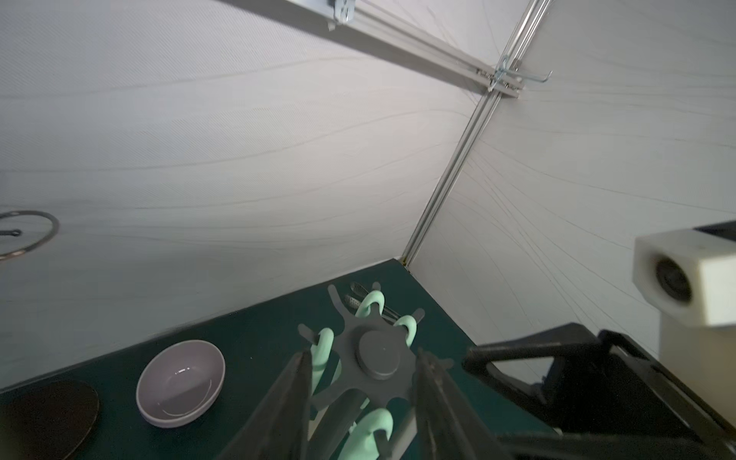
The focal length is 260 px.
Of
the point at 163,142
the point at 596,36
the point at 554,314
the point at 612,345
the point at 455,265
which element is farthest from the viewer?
the point at 455,265

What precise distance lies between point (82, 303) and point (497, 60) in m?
0.88

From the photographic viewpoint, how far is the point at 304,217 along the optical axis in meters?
0.55

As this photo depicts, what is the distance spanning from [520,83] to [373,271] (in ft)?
1.94

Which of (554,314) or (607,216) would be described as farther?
(554,314)

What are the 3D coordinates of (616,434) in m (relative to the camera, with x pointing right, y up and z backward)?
(0.134, -0.105, -0.136)

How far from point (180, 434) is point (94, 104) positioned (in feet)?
1.44

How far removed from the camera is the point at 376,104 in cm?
47.9

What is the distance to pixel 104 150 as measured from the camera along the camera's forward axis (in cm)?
29.8

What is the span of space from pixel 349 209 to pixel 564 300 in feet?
1.73

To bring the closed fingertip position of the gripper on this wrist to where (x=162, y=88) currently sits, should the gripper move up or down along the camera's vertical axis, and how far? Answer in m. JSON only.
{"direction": "up", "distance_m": 0.193}

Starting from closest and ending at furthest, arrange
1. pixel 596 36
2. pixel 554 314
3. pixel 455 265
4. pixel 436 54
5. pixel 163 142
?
pixel 163 142 < pixel 436 54 < pixel 596 36 < pixel 554 314 < pixel 455 265

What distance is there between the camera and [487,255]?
27.92 inches

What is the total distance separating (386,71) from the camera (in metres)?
0.45

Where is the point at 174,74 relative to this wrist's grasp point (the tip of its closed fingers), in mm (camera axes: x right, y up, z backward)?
(-216, 208, -199)

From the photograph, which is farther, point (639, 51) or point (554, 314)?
point (554, 314)

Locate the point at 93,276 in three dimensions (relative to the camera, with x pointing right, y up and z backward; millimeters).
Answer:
(-390, -74, -372)

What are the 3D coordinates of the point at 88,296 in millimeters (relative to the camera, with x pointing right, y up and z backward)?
(-410, -104, -383)

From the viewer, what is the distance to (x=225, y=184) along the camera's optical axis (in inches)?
16.01

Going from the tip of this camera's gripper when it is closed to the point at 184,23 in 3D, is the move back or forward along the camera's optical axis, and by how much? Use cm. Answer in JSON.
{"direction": "forward", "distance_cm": 17.8}

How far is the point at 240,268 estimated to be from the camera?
1.722 ft

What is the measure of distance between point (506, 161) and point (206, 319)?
0.77 metres

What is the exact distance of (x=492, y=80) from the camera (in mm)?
530

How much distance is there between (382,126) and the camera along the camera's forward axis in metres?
0.52

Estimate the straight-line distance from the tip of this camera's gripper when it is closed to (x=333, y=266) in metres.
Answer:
0.63

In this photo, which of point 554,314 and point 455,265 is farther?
point 455,265

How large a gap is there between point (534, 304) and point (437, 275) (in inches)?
10.91
